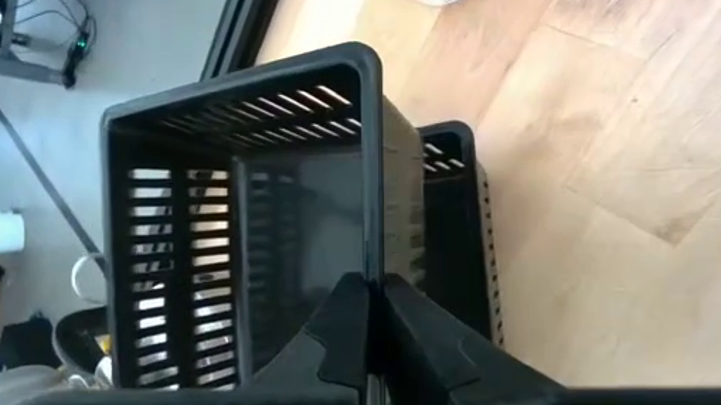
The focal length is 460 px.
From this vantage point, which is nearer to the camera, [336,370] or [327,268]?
[336,370]

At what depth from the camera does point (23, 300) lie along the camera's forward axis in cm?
260.2

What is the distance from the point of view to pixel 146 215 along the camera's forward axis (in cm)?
16.2

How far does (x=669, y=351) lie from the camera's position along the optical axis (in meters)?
0.18

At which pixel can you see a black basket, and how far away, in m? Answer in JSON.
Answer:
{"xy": [248, 227], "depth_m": 0.184}

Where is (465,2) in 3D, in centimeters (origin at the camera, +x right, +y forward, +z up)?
(5.0, 22.5, 9.6)

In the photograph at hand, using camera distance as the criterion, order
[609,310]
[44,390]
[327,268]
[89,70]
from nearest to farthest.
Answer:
[327,268] → [609,310] → [44,390] → [89,70]

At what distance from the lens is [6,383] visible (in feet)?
0.70

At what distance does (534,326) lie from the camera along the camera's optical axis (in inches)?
8.15

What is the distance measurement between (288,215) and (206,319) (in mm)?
53

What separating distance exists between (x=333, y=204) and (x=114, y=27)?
7.658 feet

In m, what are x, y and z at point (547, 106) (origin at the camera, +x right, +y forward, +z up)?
(0.081, 0.205, 0.041)

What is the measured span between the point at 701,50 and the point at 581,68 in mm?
39

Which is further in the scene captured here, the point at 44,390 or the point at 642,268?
the point at 44,390

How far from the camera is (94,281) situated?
38.3 centimetres

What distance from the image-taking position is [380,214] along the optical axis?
0.10 metres

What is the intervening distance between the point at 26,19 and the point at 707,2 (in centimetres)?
289.2

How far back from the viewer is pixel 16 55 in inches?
84.19
